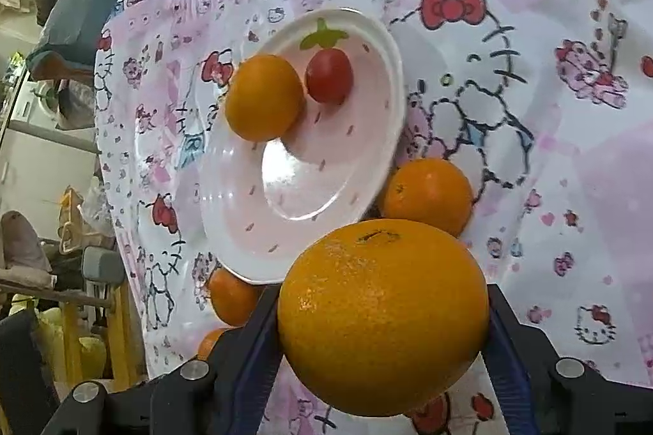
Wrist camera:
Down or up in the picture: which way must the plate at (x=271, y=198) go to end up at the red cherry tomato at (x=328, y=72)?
up
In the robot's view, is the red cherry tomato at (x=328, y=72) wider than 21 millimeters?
yes
